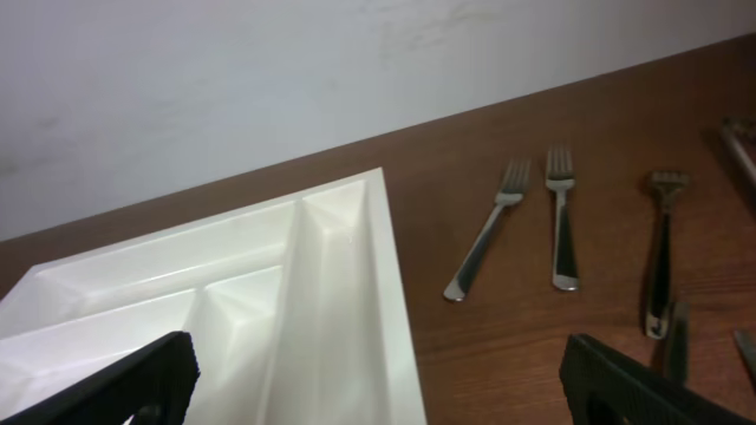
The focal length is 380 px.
Input: If the small fork at pixel (510, 194) slid straight away from the gripper, which way would it move across this image, left or right?
Output: right
Input: If the picture were mirrored vertically, on which side of the thin metal utensil at pixel (667, 182) would the small fork at pixel (510, 194) show up, left or right?
Output: left
Input: Which half of the frame is the better place to drop a tool that must not touch the thin metal utensil at pixel (667, 182), right or left?
Output: left
